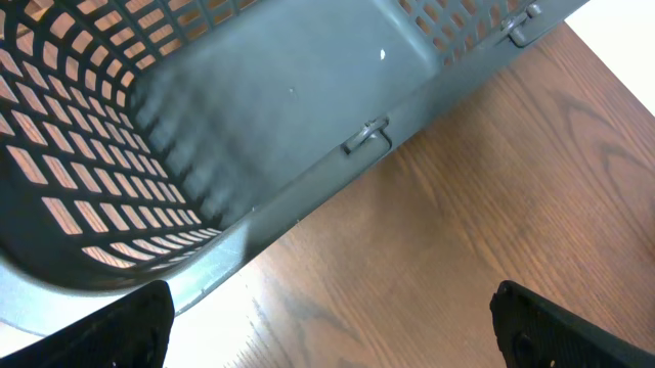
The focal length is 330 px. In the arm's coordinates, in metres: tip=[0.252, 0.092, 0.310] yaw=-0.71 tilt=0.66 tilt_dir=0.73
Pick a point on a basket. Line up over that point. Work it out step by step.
Basket: pixel (194, 119)
Where the gripper would land: (300, 261)
Offset right in the image ≈ -0.134 m
Offset up in the image ≈ 0.170 m
Image right, in the arm's axes = (cos(yaw), sin(yaw)) = (cos(-0.71), sin(-0.71)) = (0.758, -0.652)
Image up, in the arm's axes = (-sin(yaw), cos(yaw)) = (0.652, 0.758)
Move = offset right * image right + offset up * image up = -0.134 * (0.758, -0.652) + 0.170 * (0.652, 0.758) = (0.009, 0.216) m
Target = tip + move = (0.252, 0.092) + (0.009, 0.216) = (0.261, 0.308) m
Length of the move = sqrt(0.009^2 + 0.216^2) = 0.216 m
Lined up before moving (within 0.02 m)? 0.216 >= 0.02, so no
